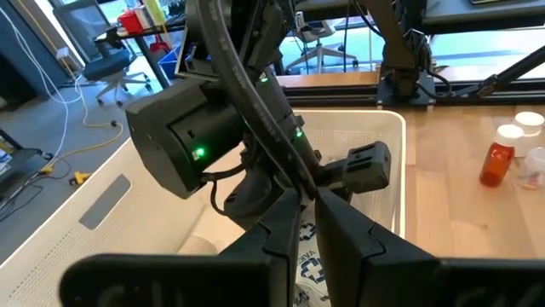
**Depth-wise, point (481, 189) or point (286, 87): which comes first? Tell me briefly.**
Point (481, 189), it seems.

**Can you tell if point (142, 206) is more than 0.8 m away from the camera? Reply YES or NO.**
NO

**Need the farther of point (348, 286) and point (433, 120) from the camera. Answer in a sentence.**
Point (433, 120), it's more distant.

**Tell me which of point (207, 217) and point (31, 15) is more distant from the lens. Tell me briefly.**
Point (31, 15), by depth.

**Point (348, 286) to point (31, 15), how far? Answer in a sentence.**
I get 4.78 m.

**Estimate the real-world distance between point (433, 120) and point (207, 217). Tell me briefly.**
About 0.52 m, straight-line.

